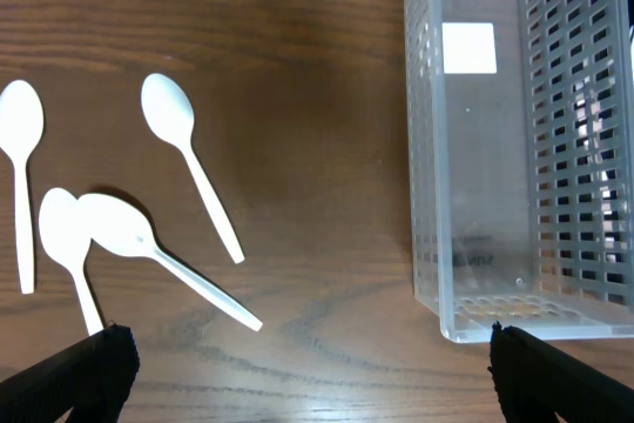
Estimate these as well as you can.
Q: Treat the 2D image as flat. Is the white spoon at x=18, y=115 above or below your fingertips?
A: Above
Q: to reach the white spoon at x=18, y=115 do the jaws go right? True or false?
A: False
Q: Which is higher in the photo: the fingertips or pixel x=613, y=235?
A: Pixel x=613, y=235
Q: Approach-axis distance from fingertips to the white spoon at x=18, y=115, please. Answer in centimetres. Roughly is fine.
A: 23
